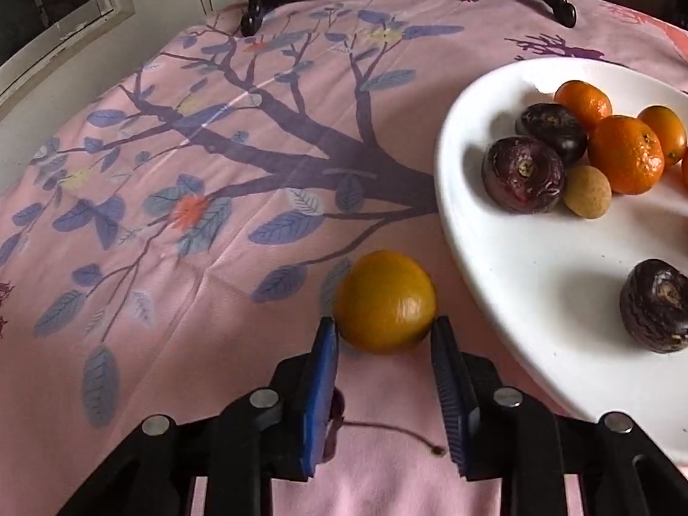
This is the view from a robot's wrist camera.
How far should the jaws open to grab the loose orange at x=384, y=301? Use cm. I'd say 3.4 cm.
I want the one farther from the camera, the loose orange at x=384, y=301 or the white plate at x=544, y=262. The white plate, by depth.
